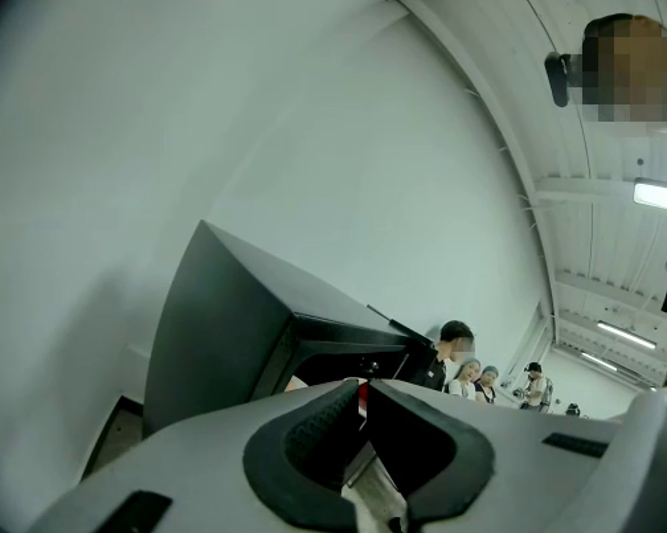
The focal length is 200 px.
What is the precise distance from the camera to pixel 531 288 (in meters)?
1.897

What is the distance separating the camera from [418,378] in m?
0.379

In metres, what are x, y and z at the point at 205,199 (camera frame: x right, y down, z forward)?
(-0.481, -0.255, 0.690)

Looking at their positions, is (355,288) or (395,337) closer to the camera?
(395,337)

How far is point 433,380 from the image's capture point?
1.209 meters

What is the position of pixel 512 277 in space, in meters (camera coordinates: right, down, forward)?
(1.893, 0.083, 1.624)

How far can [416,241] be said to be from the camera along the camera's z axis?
108.6cm

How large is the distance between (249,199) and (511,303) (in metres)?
2.648

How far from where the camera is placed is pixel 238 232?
763 millimetres

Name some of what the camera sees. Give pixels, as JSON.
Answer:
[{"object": "white ribbed ceiling", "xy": [522, 39]}]

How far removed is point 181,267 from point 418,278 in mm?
1149

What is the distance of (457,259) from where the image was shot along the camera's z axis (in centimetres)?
125.0

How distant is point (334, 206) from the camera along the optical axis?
2.900 ft

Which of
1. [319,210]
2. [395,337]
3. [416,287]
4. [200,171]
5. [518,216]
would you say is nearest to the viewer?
[395,337]

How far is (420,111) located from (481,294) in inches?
58.89

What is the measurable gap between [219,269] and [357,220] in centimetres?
79.4

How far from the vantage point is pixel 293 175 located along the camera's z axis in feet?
2.610

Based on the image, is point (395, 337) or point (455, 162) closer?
point (395, 337)
